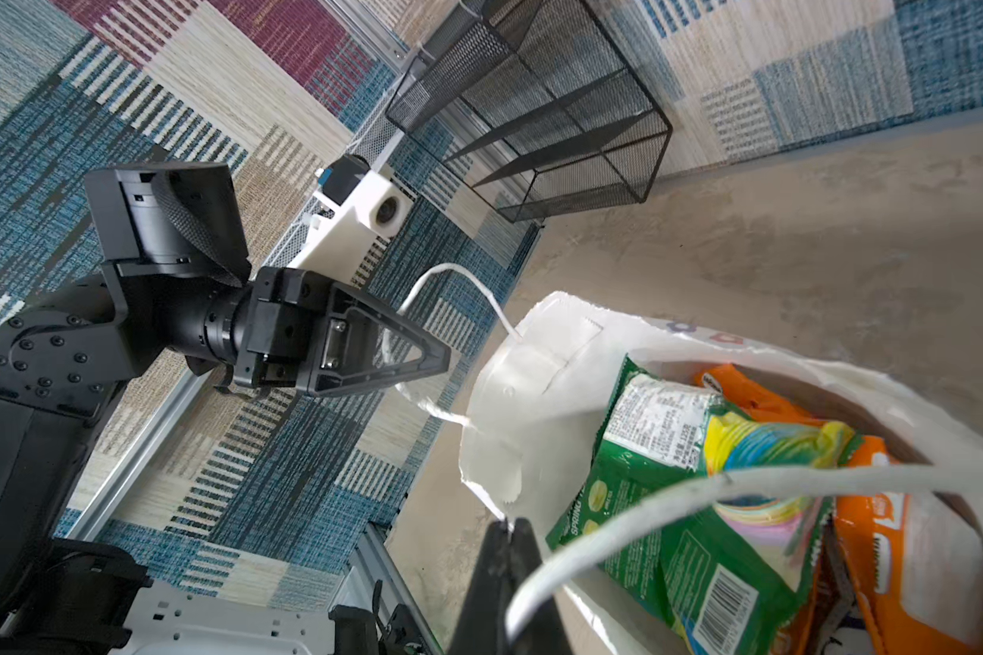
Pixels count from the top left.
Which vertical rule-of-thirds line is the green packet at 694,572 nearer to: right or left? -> right
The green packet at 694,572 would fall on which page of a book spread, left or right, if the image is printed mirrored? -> left
